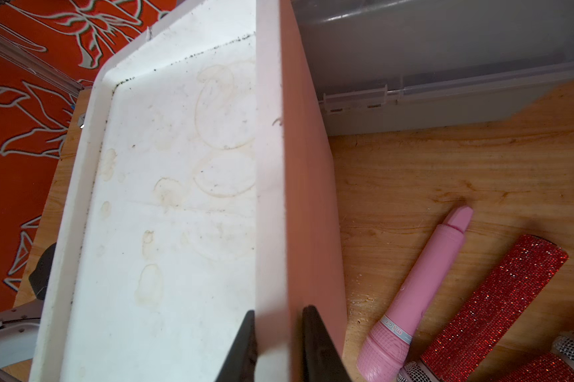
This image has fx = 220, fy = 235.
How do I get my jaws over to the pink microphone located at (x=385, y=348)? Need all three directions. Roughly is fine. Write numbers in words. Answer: one hundred twenty millimetres right; one hundred eighty-two millimetres down; ninety-eight millimetres forward
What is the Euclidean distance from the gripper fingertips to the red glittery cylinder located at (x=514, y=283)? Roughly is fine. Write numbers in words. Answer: two hundred ninety-six millimetres
